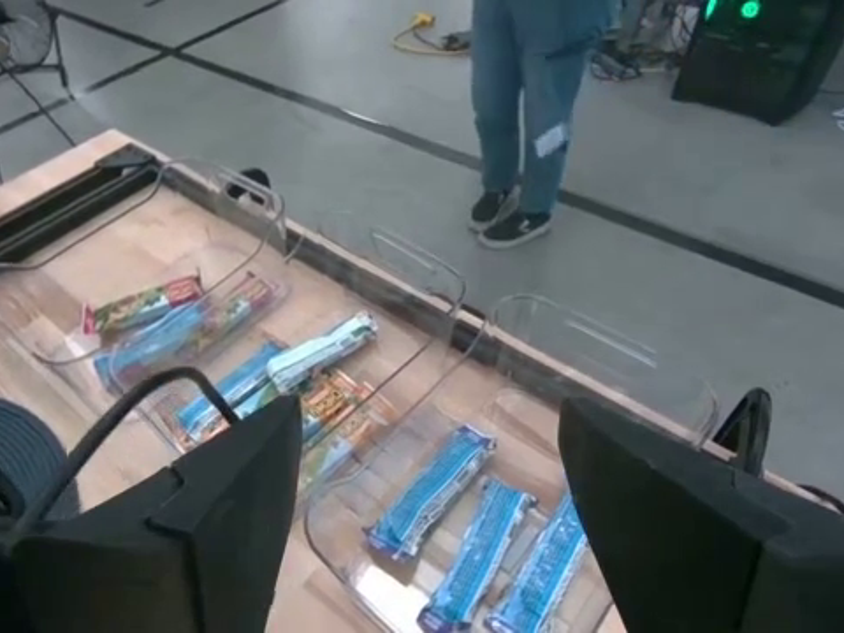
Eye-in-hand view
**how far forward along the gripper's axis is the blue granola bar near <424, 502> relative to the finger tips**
26.2 centimetres

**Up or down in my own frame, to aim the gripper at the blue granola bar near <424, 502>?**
down

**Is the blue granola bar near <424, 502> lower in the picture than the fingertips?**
yes

